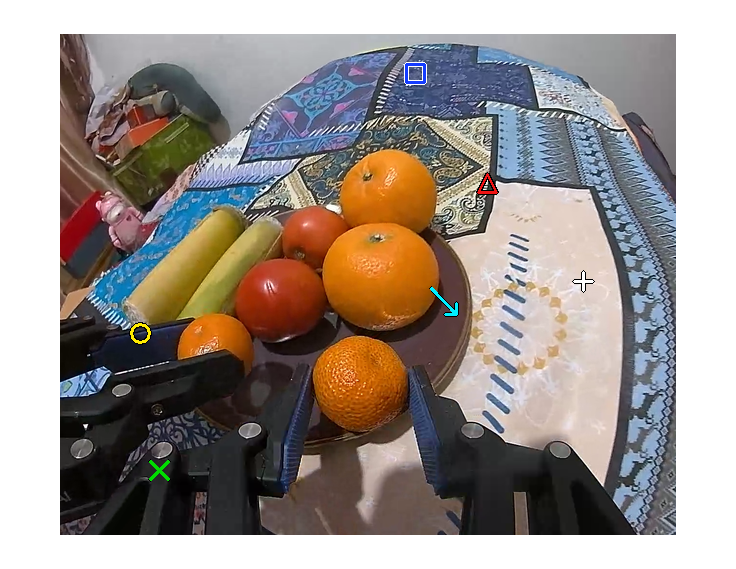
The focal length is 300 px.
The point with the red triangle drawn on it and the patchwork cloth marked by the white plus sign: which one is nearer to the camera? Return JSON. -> {"result": "patchwork cloth marked by the white plus sign"}
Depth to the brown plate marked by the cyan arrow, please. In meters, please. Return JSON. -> {"result_m": 0.158}
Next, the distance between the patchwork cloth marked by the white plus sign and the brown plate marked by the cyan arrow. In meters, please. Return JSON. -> {"result_m": 0.078}
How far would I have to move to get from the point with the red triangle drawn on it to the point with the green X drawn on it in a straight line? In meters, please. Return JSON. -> {"result_m": 0.280}
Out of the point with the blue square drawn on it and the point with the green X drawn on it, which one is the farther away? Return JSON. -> {"result": "point with the blue square drawn on it"}
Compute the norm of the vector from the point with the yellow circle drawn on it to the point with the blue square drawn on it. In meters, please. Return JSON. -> {"result_m": 0.464}
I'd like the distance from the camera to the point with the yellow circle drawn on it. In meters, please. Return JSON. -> {"result_m": 0.103}
